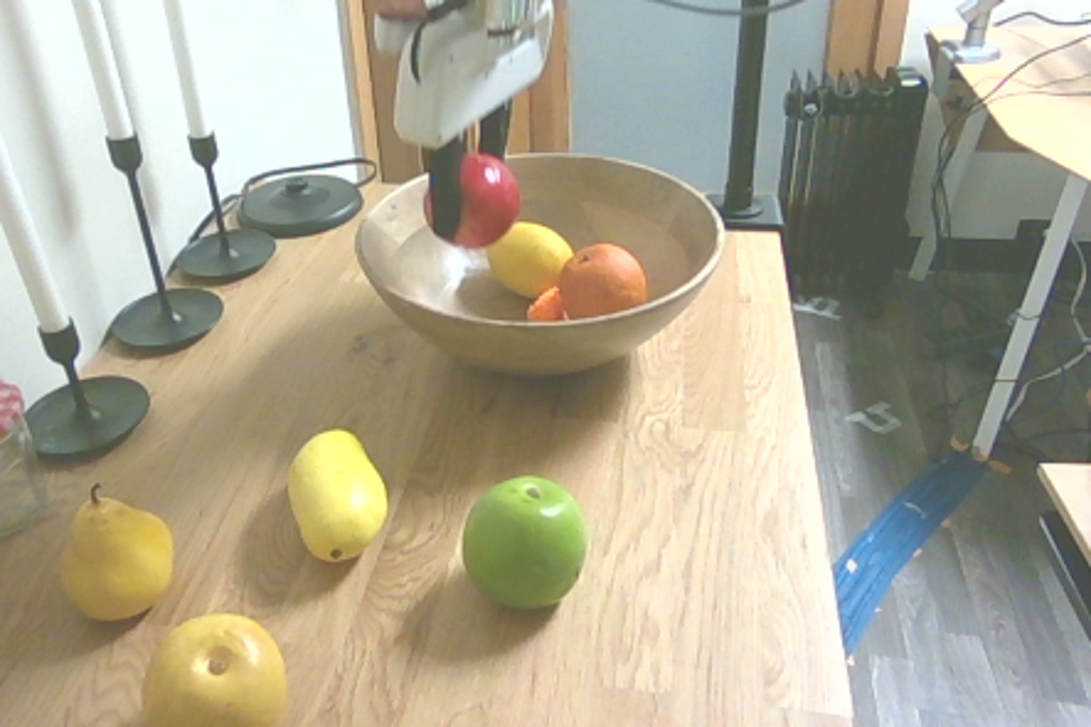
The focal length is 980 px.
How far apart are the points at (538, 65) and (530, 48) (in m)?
0.027
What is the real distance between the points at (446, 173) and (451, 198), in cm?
2.2
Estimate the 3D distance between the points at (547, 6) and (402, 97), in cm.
16.9
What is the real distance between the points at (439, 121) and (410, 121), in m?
0.021
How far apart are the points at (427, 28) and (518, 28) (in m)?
0.093
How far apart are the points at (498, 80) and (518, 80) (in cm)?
3.9
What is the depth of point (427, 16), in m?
0.650
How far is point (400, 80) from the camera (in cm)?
67.2
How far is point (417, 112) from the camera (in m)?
0.673
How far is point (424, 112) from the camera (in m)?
0.671
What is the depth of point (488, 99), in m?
0.741
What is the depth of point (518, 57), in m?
0.770
